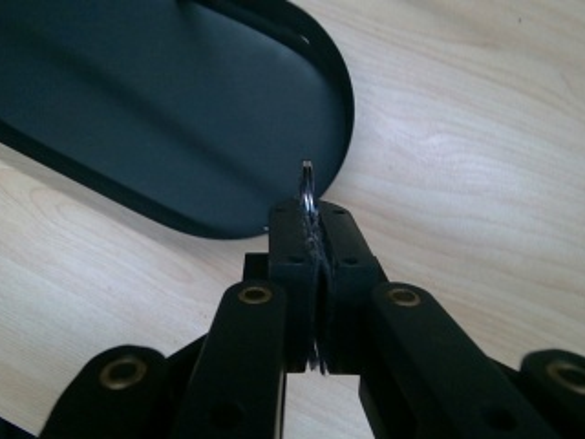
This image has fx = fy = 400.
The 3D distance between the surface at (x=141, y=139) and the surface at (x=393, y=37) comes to 18.3 cm.
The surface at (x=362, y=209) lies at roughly 26.1 cm from the camera.
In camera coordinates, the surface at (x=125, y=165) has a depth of 25.9 cm.
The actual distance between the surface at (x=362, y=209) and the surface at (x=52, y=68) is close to 23.2 cm.
